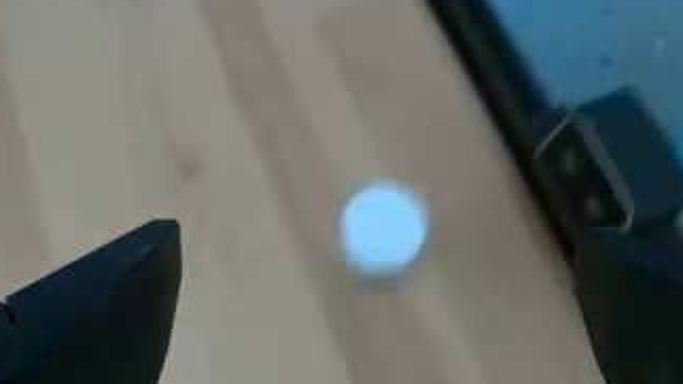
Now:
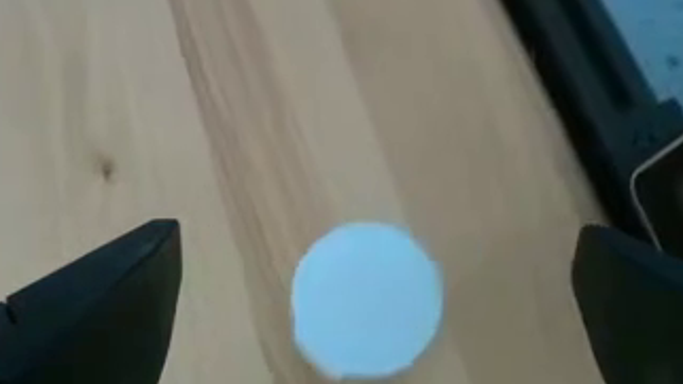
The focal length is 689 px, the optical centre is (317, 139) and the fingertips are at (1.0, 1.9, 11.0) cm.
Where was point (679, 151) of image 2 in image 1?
[557, 139]
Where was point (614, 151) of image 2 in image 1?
[524, 140]
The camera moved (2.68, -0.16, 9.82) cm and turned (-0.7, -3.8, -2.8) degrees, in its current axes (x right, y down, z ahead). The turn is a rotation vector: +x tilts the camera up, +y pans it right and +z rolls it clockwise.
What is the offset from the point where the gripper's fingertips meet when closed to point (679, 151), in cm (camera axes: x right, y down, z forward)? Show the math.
Same point in image 1: (557, 139)
Lens distortion: small
Corrected for the turn = (557, 139) rotated by (0.7, 3.8, 2.8) degrees = (609, 144)
Parallax in x = 609 - 679 = -70 px
Pixels from centre = 609 - 317 = 292 px
Depth = (focal length * move right - pixels from centre * move ahead) / parallax = (689 * 2.68 - 292 * 9.82) / (-70) = (1846.52 - 2867.44) / (-70) = -1020.92 / (-70) = 14.6 cm
Right of the camera = (x - centre x) * depth / focal length = (679 - 317) * 14.6 / 689 = 7.7 cm
Down from the camera = (y - centre y) * depth / focal length = (151 - 139) * 14.6 / 689 = 0.3 cm
From the fingertips = (right, down, depth) - fingertips = (7.7, 0.3, 14.6) - (1.0, 1.9, 11.0) = (6.7, -1.6, 3.6) cm
Between the fingers? no
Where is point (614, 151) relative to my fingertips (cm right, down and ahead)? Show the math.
Same point in image 1: (524, 140)
Lens distortion: small
Corrected for the turn = (524, 140) rotated by (0.7, 3.8, 2.8) degrees = (575, 143)
Parallax in x = 575 - 614 = -39 px
Pixels from centre = 575 - 317 = 258 px
Depth = (focal length * move right - pixels from centre * move ahead) / parallax = (689 * 2.68 - 258 * 9.82) / (-39) = (1846.52 - 2533.56) / (-39) = -687.04 / (-39) = 17.6 cm
Right of the camera = (x - centre x) * depth / focal length = (614 - 317) * 17.6 / 689 = 7.6 cm
Down from the camera = (y - centre y) * depth / focal length = (151 - 139) * 17.6 / 689 = 0.3 cm
From the fingertips = (right, down, depth) - fingertips = (7.6, 0.3, 17.6) - (1.0, 1.9, 11.0) = (6.6, -1.6, 6.6) cm
Between the fingers? no
